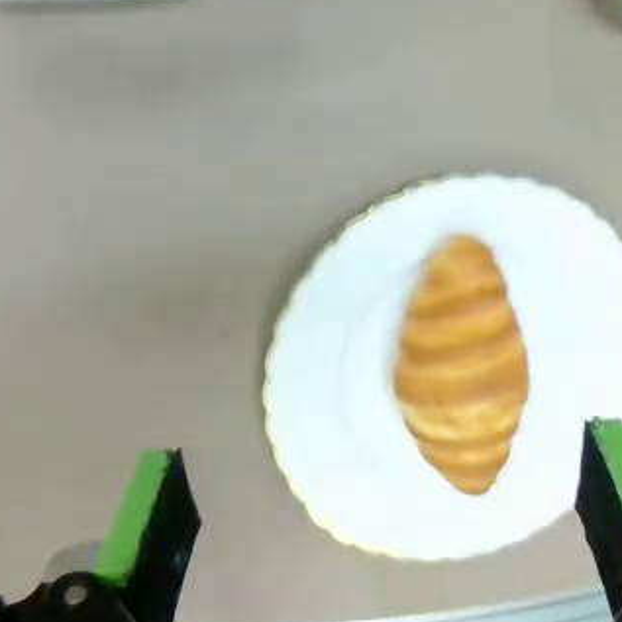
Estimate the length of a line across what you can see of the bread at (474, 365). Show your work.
Real size ≈ 6.6 cm
Edges: (400, 354), (528, 374)
Size in pixels = √((528 - 400)² + (374 - 354)²) = 130 px
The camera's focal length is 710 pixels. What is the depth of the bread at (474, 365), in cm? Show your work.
Distance = focal length × real size / size in pixels = 710 × 6.6 / 130 = 36.0 cm
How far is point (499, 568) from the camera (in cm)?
40.8
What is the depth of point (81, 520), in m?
0.358
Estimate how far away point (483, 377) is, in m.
0.335
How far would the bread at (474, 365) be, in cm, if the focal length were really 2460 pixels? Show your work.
Distance = focal length × real size / size in pixels = 2460 × 6.6 / 130 = 124.9 cm
